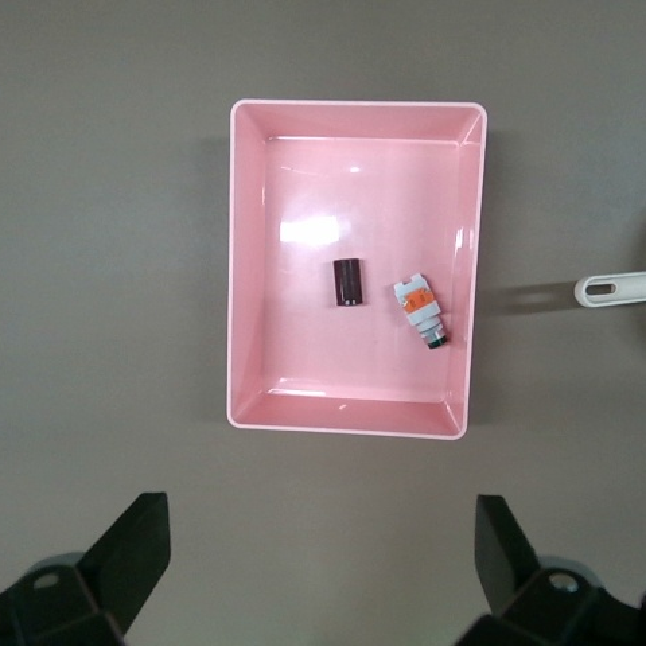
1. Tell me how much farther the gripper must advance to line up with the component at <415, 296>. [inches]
16.7 in
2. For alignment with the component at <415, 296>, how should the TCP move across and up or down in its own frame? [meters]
Right: 0.076 m, then up: 0.061 m
